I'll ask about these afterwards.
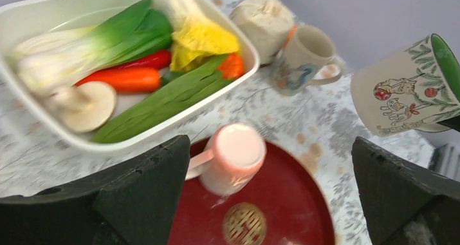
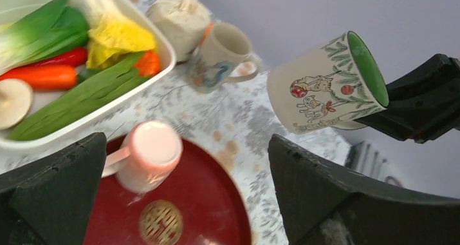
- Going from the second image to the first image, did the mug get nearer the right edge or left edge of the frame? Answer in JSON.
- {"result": "right edge"}
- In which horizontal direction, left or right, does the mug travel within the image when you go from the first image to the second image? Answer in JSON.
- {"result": "left"}
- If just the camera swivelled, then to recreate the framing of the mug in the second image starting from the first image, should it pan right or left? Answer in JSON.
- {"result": "right"}
